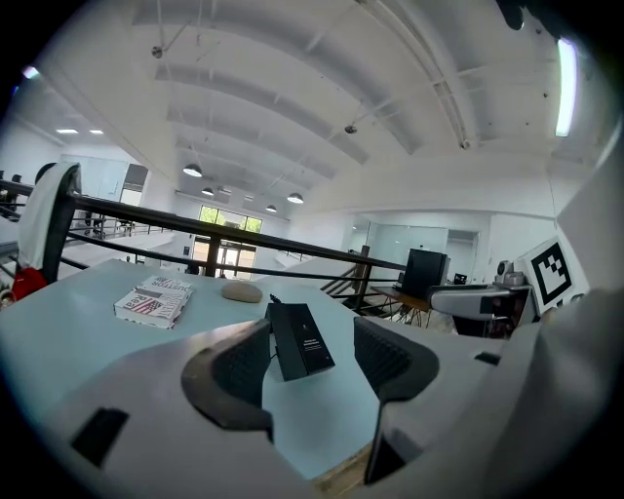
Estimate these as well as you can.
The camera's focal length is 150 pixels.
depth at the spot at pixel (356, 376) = 28.4 cm
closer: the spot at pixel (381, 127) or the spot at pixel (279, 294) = The spot at pixel (279, 294)
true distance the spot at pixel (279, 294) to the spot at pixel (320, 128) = 402.7 cm
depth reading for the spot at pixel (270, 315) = 34.2 cm
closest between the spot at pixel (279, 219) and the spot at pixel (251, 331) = The spot at pixel (251, 331)
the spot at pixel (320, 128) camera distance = 306.9 cm
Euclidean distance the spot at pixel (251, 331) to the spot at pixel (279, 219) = 725.3 cm
